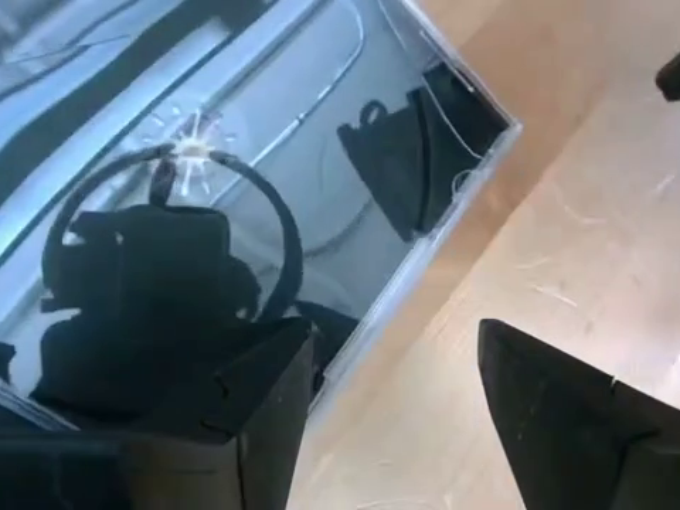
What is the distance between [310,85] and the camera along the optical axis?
0.115 metres

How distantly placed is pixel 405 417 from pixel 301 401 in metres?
0.043

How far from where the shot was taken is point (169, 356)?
4.01 inches

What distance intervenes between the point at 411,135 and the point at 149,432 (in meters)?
0.098

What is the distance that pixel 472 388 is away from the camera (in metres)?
0.131

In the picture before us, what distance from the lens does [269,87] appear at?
4.38 inches

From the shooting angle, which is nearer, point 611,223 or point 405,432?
point 405,432

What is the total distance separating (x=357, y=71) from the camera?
12.0 centimetres

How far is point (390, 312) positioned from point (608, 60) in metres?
0.115

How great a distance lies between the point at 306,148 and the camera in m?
0.114

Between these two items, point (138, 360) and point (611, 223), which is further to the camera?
point (611, 223)

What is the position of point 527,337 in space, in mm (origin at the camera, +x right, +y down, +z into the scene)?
(38, 17, 92)

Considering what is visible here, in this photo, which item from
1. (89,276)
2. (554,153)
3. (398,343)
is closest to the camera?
(89,276)

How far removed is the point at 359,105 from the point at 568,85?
7.5cm

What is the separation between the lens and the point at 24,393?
0.092m

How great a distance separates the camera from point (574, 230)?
5.77 inches

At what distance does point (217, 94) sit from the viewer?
10.7 cm

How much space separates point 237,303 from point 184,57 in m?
0.058

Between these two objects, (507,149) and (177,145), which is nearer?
(177,145)

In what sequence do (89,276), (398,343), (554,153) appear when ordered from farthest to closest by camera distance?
(554,153) → (398,343) → (89,276)

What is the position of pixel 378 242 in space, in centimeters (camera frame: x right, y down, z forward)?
(1.0, -0.3, 12.2)

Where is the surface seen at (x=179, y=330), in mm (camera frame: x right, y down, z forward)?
(-36, 17, 103)
